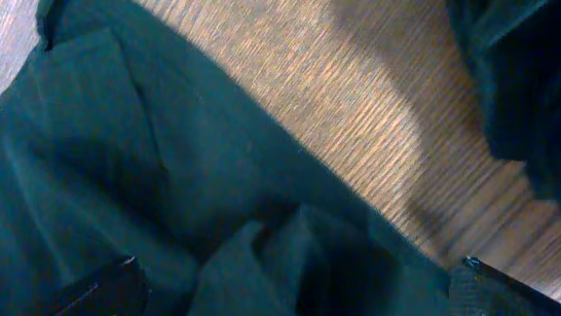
what is distance of point (76, 292) to the camera -> Roughly 0.072 metres from the viewpoint.
Can you measure point (121, 264) to point (279, 11)? -> roughly 0.114 metres
is point (227, 236) behind point (506, 269) depth-wise
(Y/N) -> Y
How far away from the viewer does point (299, 121) sit? -> Estimated at 0.145 metres.
Please report the distance between the lens and point (279, 11). -> About 0.144 metres from the camera.
Say how far point (506, 269) is from point (227, 236). -> About 0.118 metres.
Taking point (121, 264) as the closer one, how much farther is point (223, 143)? -> 0.069 metres.
How far from point (299, 121) is point (223, 143)? -> About 0.038 metres, straight-line.
